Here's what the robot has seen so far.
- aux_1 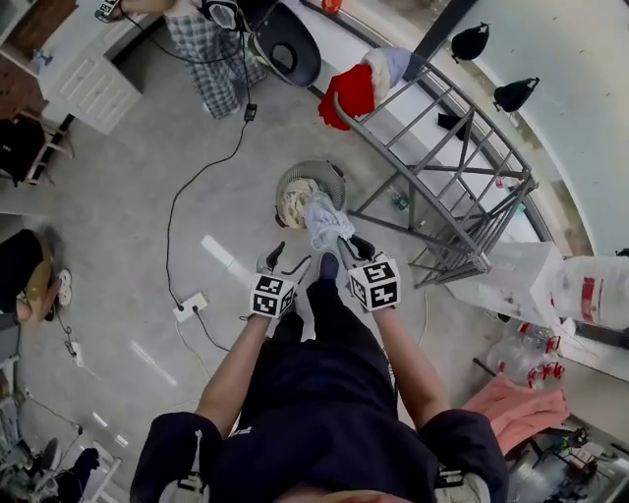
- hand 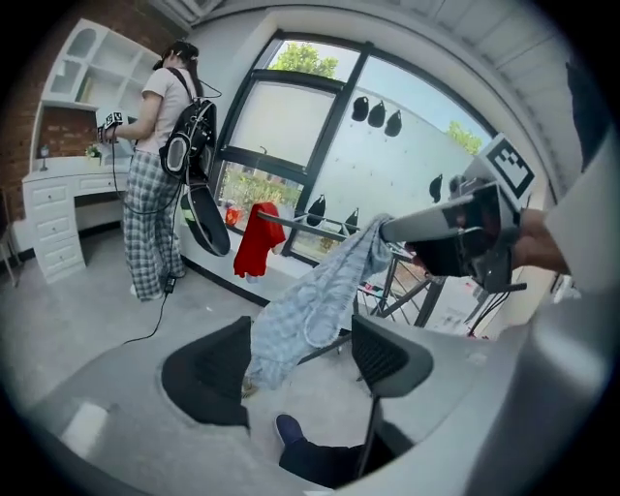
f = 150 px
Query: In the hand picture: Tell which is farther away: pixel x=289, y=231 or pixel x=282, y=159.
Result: pixel x=282, y=159
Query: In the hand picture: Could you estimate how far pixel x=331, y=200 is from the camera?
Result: 116.8 cm
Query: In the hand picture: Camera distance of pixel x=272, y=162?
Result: 106.6 cm
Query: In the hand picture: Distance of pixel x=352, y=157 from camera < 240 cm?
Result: yes
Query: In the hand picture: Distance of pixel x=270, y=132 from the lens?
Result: 103.3 cm
